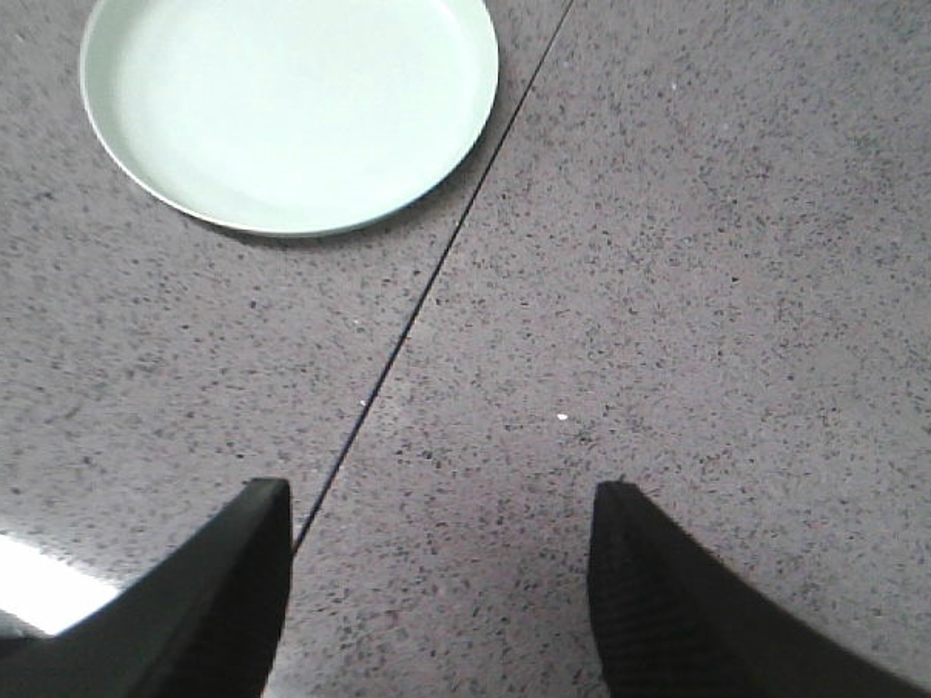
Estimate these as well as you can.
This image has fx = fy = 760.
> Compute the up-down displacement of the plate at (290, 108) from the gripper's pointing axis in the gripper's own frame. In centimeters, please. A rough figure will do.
4 up
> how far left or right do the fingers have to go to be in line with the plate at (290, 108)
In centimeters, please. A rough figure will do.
7 left
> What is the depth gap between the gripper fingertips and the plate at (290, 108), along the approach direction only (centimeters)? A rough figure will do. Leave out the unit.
28
